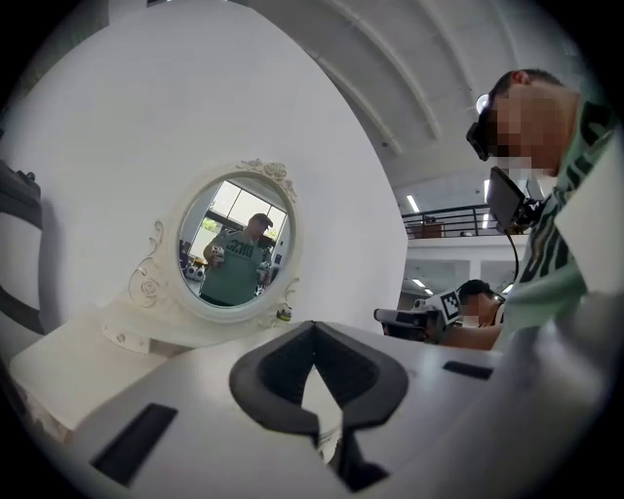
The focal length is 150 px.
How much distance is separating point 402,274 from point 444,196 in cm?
525.2

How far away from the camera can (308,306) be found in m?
0.730

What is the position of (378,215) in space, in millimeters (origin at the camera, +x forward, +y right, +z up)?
(1191, 577, 294)

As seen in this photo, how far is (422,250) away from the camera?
311.8 centimetres

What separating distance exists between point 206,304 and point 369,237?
1077mm

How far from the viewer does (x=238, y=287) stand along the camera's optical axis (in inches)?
22.14

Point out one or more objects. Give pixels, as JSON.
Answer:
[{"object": "mirror", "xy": [235, 244]}]

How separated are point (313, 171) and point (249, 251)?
0.552 meters

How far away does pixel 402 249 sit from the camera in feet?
5.057

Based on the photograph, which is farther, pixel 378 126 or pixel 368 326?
pixel 378 126

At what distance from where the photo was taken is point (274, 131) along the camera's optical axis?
619 mm

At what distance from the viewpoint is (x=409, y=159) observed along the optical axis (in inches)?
162.86

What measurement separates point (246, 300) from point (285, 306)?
0.563ft

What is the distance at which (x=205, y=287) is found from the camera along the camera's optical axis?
0.487m

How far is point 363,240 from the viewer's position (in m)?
1.029

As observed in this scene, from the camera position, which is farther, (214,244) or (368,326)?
(368,326)

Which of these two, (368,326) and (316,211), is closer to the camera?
(316,211)

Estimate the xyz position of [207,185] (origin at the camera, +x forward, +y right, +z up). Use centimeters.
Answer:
(46.3, -39.5, 24.3)
